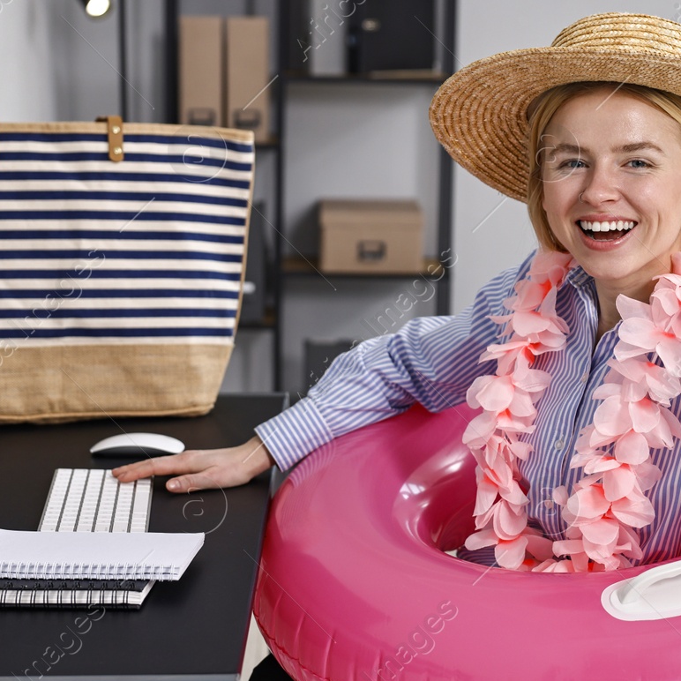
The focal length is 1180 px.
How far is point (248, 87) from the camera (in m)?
3.543
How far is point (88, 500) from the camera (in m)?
1.430
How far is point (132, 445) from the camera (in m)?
1.639
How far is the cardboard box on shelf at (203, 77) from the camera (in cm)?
353.3
